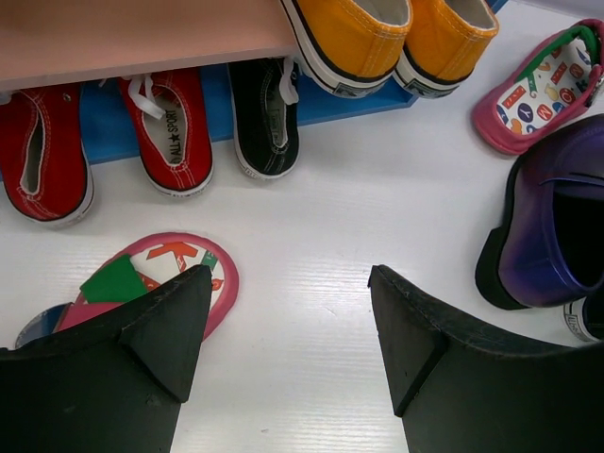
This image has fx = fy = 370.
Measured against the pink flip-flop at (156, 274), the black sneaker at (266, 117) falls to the right in the image.
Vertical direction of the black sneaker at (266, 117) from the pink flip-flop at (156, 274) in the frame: up
